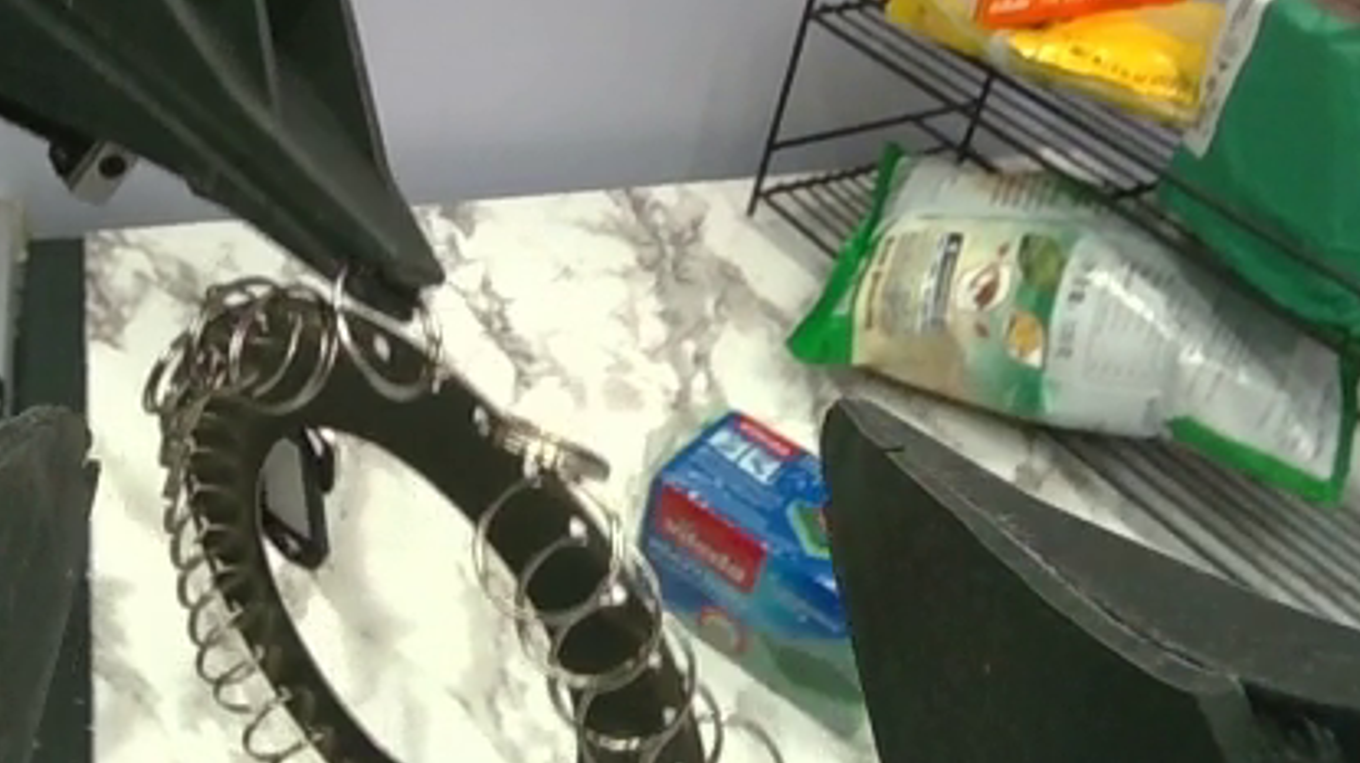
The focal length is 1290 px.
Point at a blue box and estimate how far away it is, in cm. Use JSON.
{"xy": [735, 512], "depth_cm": 51.8}
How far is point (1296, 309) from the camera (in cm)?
54.1
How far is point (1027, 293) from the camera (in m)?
0.64
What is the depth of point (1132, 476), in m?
0.65
